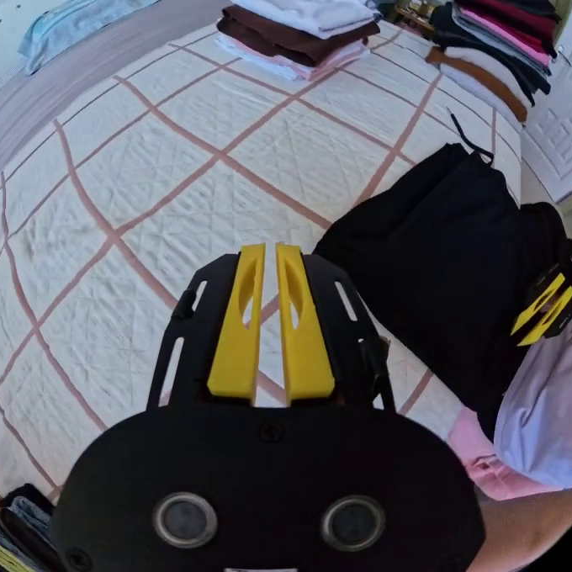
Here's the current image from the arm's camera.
Of the two, pixel [166, 287] and pixel [220, 84], which is closest to the camera?
Answer: Pixel [166, 287].
Of the two, pixel [272, 91] and pixel [96, 161], which is closest to the camera?
Answer: Pixel [96, 161].
Of the two, the quilted bed at [176, 193] and pixel [356, 54], which is closest to the camera?
Answer: The quilted bed at [176, 193].
Of the two, the black pants at [444, 242] and pixel [421, 70], which is closest to the camera?
Answer: The black pants at [444, 242].
Is the camera more than 70 cm away from pixel [233, 151]? (yes/no)
Answer: No.
Give me the direct distance from the black pants at [444, 242] to the quilted bed at [176, 193]. Answer in centimetres.
Answer: 36.2 cm.
